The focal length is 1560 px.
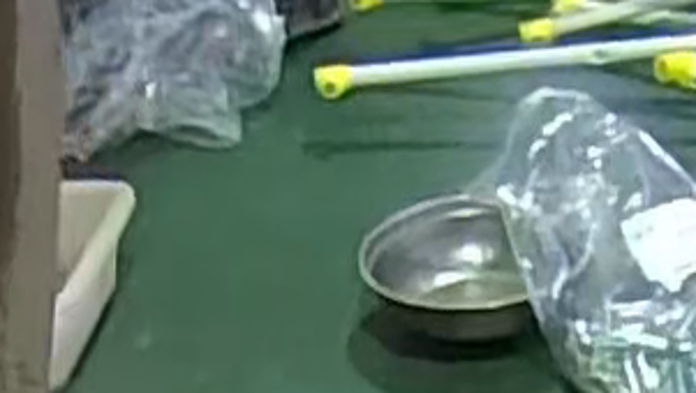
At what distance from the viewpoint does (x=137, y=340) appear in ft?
3.429

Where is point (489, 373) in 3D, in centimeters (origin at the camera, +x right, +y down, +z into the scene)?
(9.1, 11.4, 100.0)

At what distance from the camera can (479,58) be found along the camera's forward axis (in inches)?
53.21

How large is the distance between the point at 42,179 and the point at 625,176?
783 millimetres

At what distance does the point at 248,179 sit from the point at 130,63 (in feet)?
0.460

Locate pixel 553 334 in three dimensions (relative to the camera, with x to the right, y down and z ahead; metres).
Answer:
(0.127, 0.085, 0.955)

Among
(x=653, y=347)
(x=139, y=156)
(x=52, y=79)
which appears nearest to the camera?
(x=52, y=79)

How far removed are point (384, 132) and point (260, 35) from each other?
0.146 m

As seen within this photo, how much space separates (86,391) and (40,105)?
778mm

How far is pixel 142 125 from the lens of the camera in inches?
52.64

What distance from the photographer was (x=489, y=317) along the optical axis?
98.8 centimetres

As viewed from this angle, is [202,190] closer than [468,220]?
No

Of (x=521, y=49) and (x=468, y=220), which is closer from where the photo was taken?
(x=468, y=220)

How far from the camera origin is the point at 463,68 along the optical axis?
4.444 feet

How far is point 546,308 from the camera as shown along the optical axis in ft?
3.248

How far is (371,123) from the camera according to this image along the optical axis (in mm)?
1376

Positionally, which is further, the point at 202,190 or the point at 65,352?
the point at 202,190

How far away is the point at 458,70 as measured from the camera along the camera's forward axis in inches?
53.29

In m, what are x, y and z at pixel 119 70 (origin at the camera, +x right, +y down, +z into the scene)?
(-0.190, -0.105, 1.316)

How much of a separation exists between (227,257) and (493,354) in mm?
395

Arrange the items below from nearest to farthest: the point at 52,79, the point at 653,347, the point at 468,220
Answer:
the point at 52,79
the point at 653,347
the point at 468,220

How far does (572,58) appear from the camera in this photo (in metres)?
1.378

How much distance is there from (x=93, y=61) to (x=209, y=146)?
0.403ft
